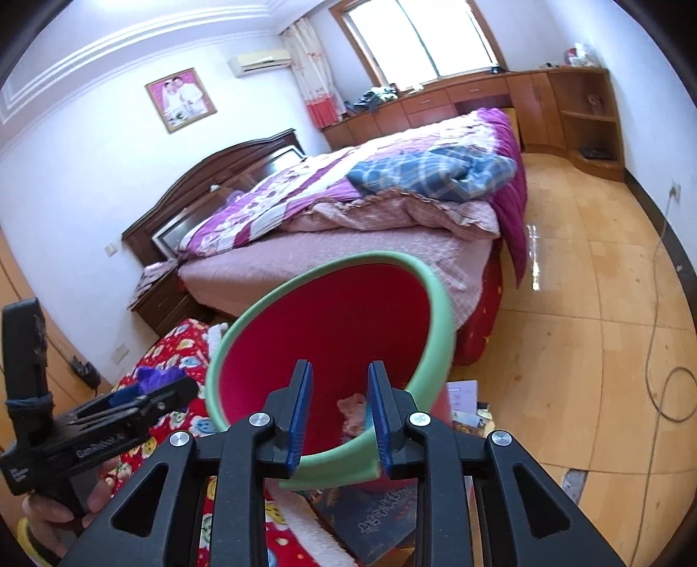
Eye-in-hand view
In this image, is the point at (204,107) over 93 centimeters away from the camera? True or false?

True

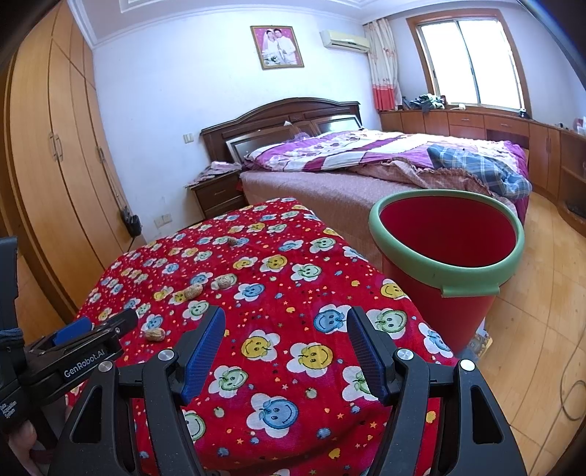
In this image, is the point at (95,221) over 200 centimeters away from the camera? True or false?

False

